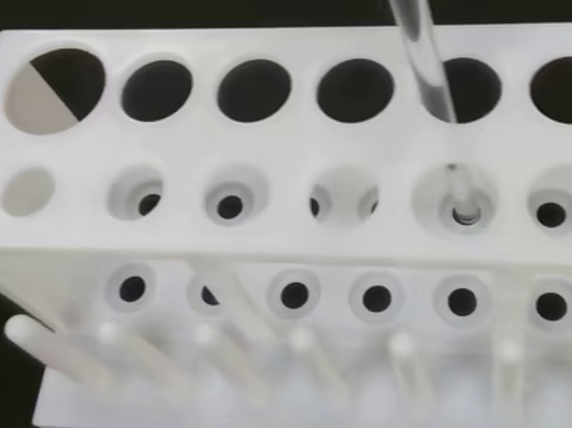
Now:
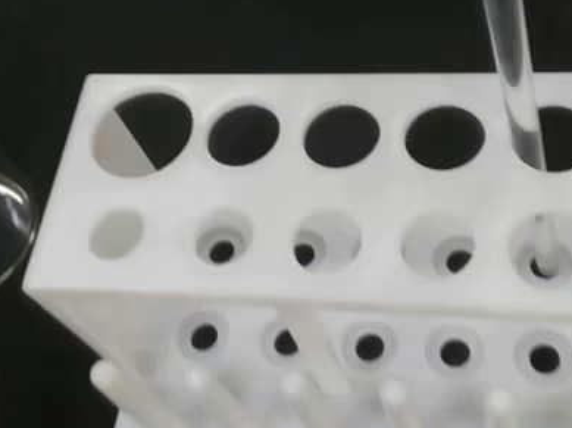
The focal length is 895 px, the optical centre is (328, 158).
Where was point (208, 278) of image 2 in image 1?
[120, 234]
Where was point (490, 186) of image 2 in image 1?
[398, 138]
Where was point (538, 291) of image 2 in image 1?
[442, 240]
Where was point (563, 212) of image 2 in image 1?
[467, 163]
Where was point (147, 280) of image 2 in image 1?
[60, 237]
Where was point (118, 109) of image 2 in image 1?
[34, 64]
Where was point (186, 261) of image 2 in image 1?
[97, 217]
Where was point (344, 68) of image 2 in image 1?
[272, 17]
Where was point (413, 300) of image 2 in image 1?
[321, 252]
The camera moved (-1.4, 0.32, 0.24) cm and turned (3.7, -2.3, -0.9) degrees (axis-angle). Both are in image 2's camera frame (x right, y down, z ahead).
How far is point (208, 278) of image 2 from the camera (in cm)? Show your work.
Match in image 1: (120, 234)
Lens distortion: small
Corrected for the turn = (120, 234) rotated by (-3.7, 2.3, 0.9) degrees = (155, 289)
Disparity in x = 155 - 208 = -53 px
Pixels from centre = 155 - 328 = -173 px
Depth = (focal length * move right - pixels from centre * move ahead) / disparity = (895 * (-1.4) - (-173) * 0.24) / (-53) = (-1253 - (-41.52)) / (-53) = -1211.48 / (-53) = 22.9 cm
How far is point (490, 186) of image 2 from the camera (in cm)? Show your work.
Match in image 1: (398, 138)
Lens distortion: small
Corrected for the turn = (398, 138) rotated by (-3.7, 2.3, 0.9) degrees = (434, 197)
Disparity in x = 434 - 490 = -56 px
Pixels from centre = 434 - 328 = 106 px
Depth = (focal length * move right - pixels from centre * move ahead) / disparity = (895 * (-1.4) - 106 * 0.24) / (-56) = (-1253 - 25.44) / (-56) = -1278.44 / (-56) = 22.8 cm
